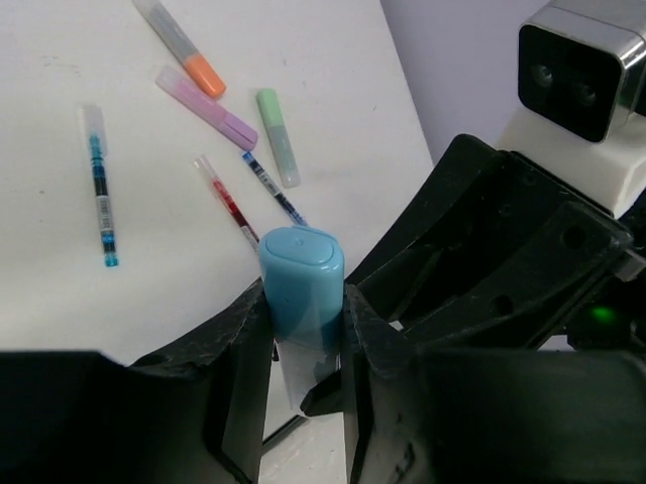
What is the depth separation between the spot at (533, 233) and the spot at (270, 208), the farther of the two (inches)? Roughly is fine. Answer in JSON.

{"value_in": 12}

Pick the nearer of the spot at (251, 399) and the counter at (61, 61). Answer in JSON.

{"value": "spot at (251, 399)"}

what depth is the spot at (76, 279) at
[inches] Roughly is fine. Answer in JSON.

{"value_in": 12}

whats closer to the camera the blue-capped highlighter at (301, 264) or the spot at (148, 129)
Answer in JSON.

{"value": "blue-capped highlighter at (301, 264)"}

What's the camera's distance to the spot at (307, 198) (inches)? Roughly is fine. Answer in JSON.

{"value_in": 19}

In this picture, how far from the camera is the spot at (108, 37) (inches)? Roughly is fine. Answer in JSON.

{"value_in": 14}

Can you estimate how far the spot at (307, 198) is from the counter at (61, 61) (inches)? Roughly is fine. Answer in JSON.

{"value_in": 11}

